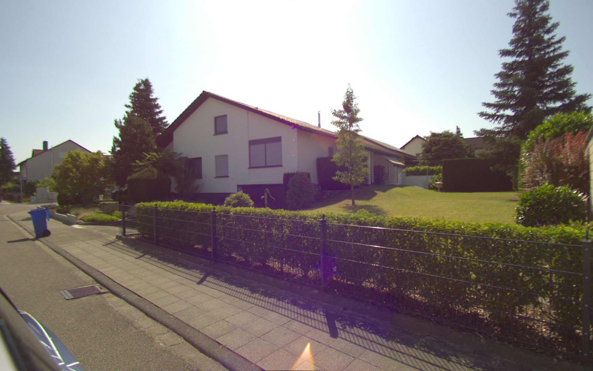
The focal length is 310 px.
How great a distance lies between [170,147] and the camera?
23985mm

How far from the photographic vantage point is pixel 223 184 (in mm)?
20002

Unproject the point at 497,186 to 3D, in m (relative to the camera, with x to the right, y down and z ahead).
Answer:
(15.72, 0.19, 23.57)

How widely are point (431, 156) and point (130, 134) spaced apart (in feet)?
90.4

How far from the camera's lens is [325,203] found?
15.7 meters

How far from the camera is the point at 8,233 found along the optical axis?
1115cm

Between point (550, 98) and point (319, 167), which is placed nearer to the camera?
point (550, 98)

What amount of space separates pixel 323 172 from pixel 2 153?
8846cm

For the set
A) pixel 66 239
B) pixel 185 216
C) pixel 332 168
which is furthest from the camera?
pixel 332 168

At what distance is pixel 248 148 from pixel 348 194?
21.8 ft

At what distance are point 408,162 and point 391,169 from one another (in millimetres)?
11012

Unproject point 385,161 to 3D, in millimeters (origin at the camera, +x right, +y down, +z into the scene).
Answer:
(8090, -1899, 26724)

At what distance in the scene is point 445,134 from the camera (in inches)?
1291

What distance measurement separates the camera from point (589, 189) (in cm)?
480

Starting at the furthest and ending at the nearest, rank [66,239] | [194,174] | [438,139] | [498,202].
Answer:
[438,139] > [194,174] > [498,202] > [66,239]

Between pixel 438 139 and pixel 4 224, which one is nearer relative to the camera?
pixel 4 224

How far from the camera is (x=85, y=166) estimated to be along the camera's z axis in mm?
18450

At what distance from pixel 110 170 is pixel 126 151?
1.52 metres

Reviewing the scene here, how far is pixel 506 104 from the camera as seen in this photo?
14.1 meters

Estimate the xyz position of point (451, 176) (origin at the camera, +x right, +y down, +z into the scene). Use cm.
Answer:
(1308, -66, 2524)

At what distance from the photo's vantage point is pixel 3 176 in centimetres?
7141

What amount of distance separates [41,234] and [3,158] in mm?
87870
